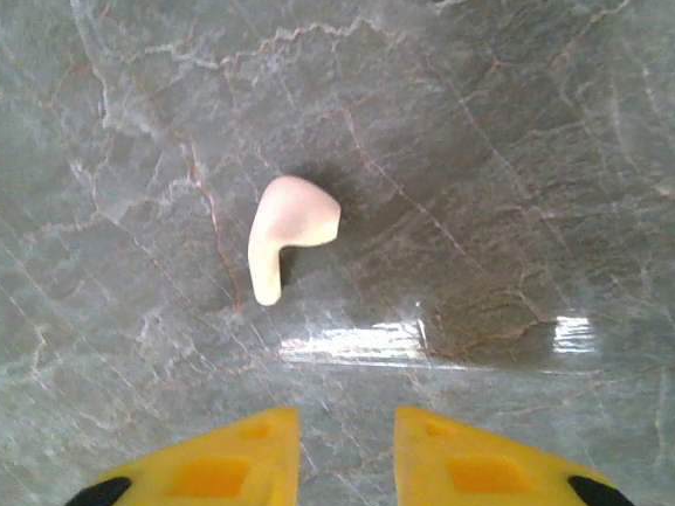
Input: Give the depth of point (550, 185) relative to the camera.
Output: Somewhere near 8 cm.
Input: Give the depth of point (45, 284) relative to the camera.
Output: Somewhere near 14 cm.
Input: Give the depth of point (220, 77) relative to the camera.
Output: Somewhere near 9 cm.
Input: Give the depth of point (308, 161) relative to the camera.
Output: Somewhere near 9 cm.
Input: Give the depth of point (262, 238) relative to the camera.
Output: Somewhere near 10 cm.
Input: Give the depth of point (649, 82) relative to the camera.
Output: Somewhere near 7 cm.
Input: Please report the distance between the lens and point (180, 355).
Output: 13 cm, roughly.
